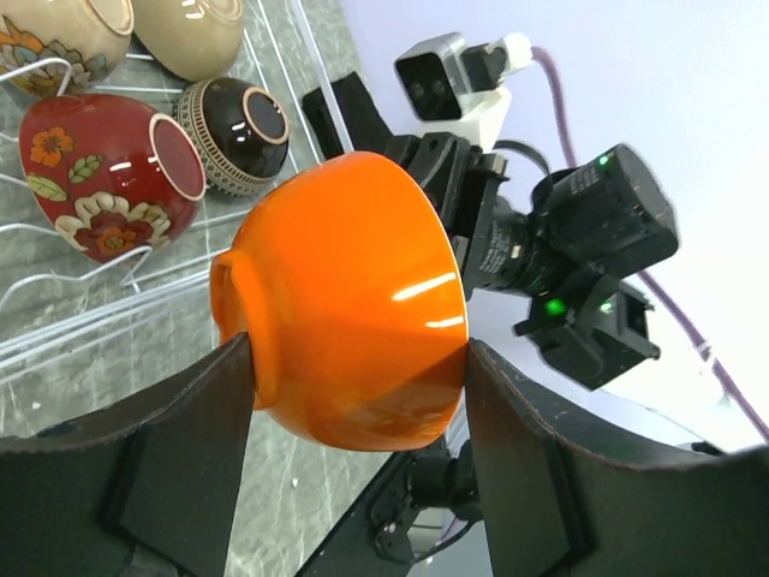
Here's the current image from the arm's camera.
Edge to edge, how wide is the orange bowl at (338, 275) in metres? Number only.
0.064
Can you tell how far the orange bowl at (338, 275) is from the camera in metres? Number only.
0.130
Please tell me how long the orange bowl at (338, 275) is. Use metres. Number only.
0.094
